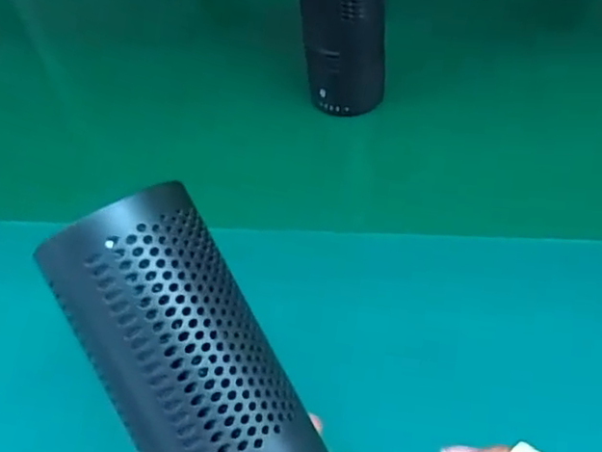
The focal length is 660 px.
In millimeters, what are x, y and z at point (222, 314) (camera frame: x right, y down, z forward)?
(-25, 28, 208)

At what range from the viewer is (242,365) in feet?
0.677

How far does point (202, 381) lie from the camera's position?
199 mm

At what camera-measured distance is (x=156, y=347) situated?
0.198 m

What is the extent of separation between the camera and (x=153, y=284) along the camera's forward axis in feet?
0.654

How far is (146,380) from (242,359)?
0.097 feet

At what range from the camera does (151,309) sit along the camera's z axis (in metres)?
0.198

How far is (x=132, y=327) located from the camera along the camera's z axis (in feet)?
0.649

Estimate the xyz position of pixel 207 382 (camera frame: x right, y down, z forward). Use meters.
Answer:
(-0.028, 0.047, 0.199)

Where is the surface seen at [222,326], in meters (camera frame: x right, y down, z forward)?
(-0.025, 0.032, 0.207)

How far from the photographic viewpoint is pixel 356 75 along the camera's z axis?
442 millimetres

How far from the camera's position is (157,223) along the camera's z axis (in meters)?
0.205

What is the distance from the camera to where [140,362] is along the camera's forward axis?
0.654ft
